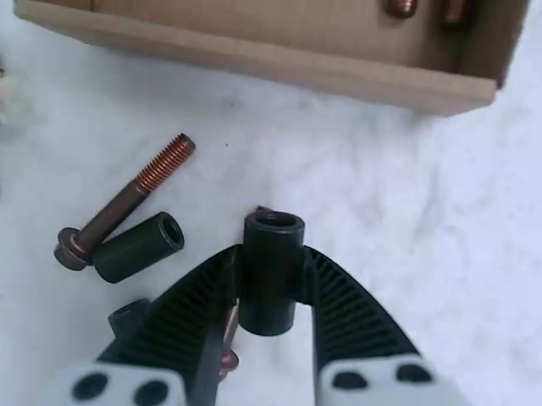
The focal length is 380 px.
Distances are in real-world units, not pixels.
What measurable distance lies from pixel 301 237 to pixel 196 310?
0.135ft

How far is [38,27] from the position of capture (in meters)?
0.164

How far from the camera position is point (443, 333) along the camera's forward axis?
0.160 meters

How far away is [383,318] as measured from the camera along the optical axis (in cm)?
9.5

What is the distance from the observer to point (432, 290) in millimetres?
158

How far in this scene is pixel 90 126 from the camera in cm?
16.7

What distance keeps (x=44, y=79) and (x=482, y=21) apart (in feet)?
0.577

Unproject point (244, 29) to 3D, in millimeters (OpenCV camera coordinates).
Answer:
(-15, -69, 153)

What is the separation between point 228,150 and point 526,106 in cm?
11.8

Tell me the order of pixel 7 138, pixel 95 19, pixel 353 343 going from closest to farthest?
pixel 353 343
pixel 95 19
pixel 7 138

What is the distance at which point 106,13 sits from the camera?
0.158 m

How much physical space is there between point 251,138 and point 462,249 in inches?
3.84

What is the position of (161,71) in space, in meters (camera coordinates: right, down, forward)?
(-0.051, -0.056, 0.161)

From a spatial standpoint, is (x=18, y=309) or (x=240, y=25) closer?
(x=240, y=25)

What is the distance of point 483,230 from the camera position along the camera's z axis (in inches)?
6.04

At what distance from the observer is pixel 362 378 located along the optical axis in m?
0.076

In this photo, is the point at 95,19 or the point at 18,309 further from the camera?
the point at 18,309
